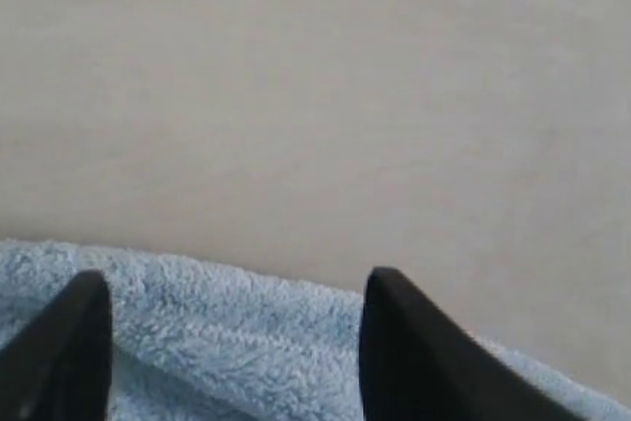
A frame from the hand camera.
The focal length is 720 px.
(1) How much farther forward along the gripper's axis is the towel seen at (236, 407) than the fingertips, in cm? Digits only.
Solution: 7.5
